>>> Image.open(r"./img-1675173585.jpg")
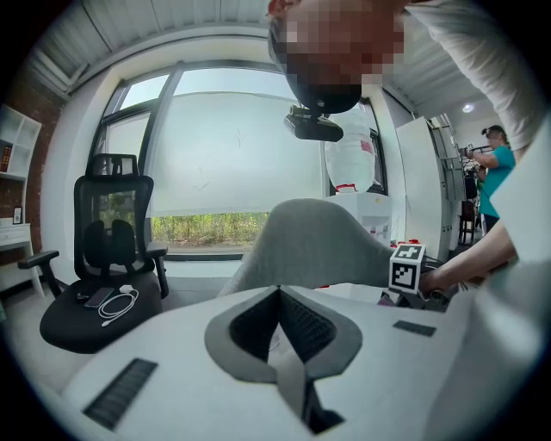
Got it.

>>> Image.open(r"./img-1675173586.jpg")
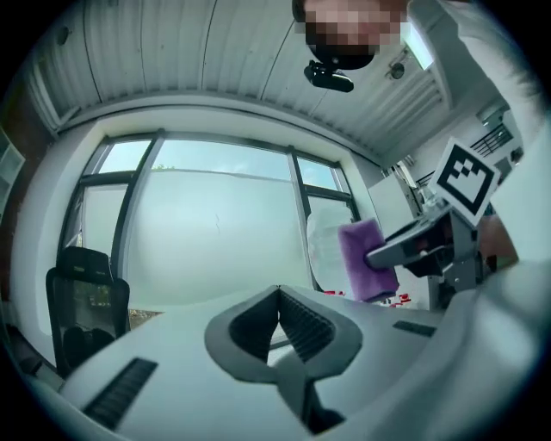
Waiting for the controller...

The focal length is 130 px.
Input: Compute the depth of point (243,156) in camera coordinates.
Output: 142.6 cm
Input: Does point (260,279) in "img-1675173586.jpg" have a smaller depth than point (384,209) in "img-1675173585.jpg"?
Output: no
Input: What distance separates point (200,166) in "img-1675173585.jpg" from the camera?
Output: 94.7 cm
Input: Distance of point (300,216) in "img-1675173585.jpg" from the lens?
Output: 35.0 cm
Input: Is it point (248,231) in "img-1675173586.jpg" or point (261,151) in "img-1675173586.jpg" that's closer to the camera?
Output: point (248,231) in "img-1675173586.jpg"
